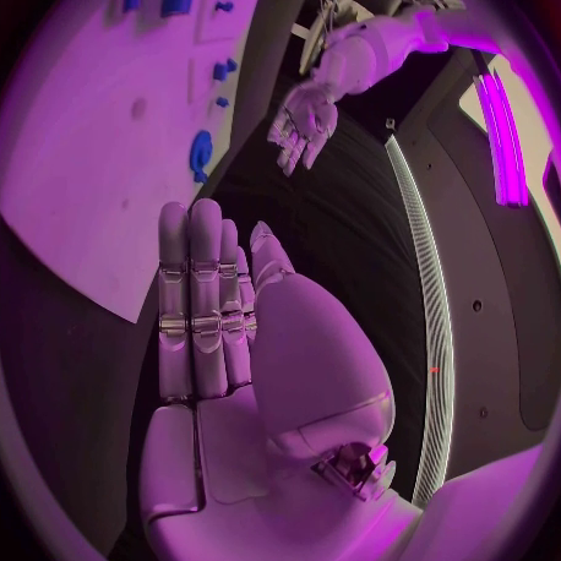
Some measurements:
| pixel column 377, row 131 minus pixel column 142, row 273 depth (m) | 1.96 |
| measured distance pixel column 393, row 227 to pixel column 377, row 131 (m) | 1.90 |
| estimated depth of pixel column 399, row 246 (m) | 1.37 |
